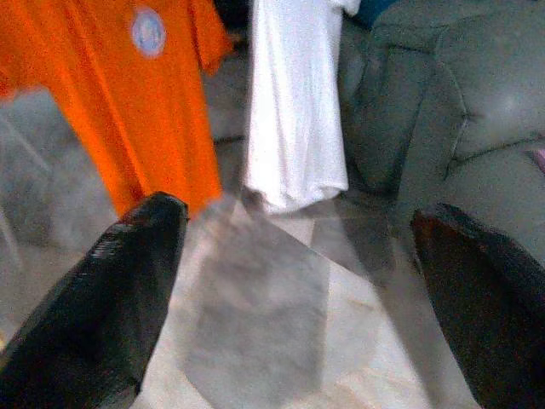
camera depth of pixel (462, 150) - 22.8 in
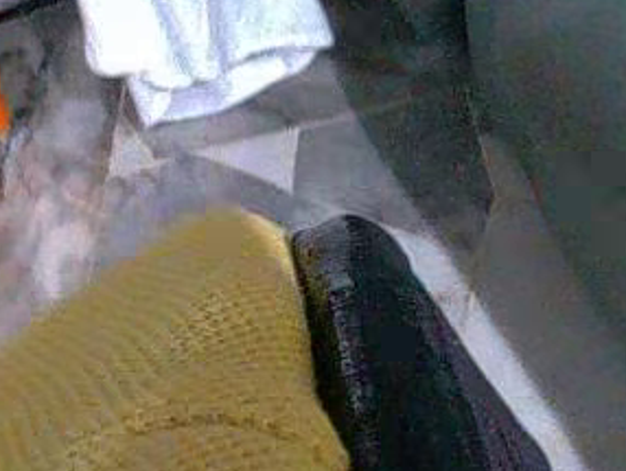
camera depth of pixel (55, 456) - 2.6 in
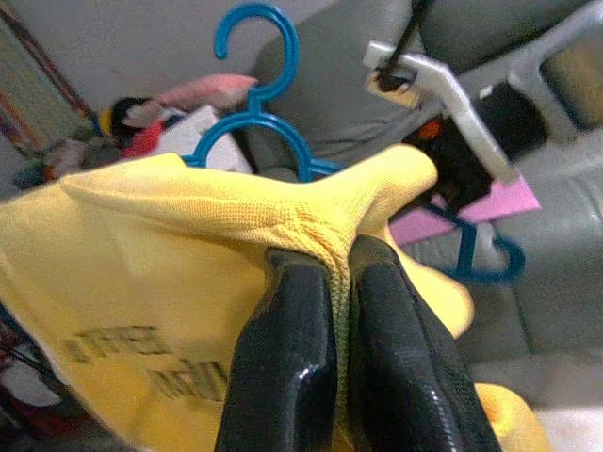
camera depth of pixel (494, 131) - 8.6 in
